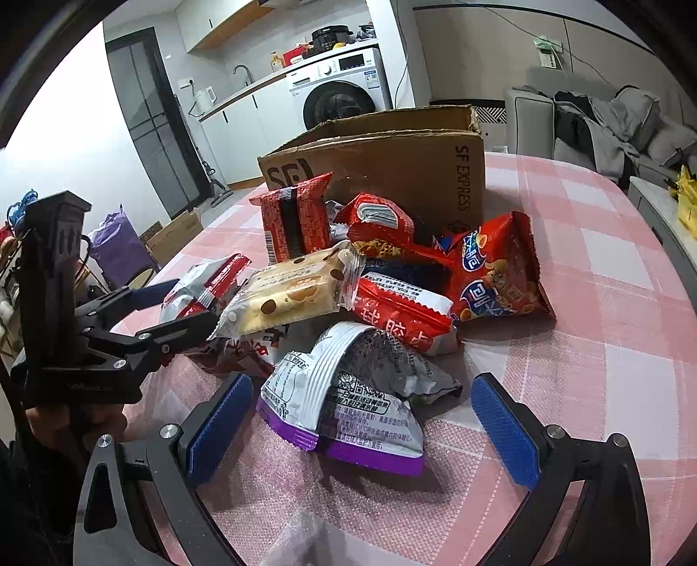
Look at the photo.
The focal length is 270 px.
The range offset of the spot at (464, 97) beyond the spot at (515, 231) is one hundred thirty-nine centimetres.
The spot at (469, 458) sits eleven centimetres from the camera.
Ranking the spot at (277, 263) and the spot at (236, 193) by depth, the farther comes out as the spot at (236, 193).
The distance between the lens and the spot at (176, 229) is one hundred eighteen centimetres.
